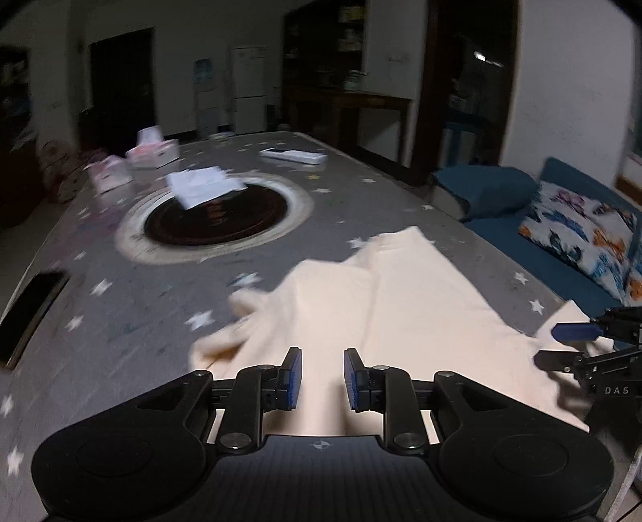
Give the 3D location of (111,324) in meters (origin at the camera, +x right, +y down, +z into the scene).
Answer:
(-0.205, 0.040, 0.234)

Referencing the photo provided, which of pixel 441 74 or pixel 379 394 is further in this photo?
pixel 441 74

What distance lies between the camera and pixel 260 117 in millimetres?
3928

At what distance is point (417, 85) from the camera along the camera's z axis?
77.28 inches

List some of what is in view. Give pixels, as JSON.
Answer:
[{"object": "dark phone", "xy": [30, 311]}, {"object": "butterfly-print cushion", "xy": [577, 229]}]

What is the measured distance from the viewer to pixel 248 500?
0.042m

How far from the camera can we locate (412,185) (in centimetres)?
244.2

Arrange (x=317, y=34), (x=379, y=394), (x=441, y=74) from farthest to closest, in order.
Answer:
(x=317, y=34), (x=441, y=74), (x=379, y=394)

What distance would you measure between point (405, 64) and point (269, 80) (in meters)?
2.782

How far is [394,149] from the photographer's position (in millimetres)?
2500

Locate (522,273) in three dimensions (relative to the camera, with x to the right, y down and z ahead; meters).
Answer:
(0.265, -0.012, 0.333)

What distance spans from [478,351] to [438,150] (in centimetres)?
262.8

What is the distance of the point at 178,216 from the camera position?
0.423 meters

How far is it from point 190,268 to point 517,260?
42.65 inches

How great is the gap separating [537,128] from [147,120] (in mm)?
4715

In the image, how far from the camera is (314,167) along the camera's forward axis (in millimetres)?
606

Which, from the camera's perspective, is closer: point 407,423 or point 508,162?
point 407,423

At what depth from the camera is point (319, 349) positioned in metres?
0.222
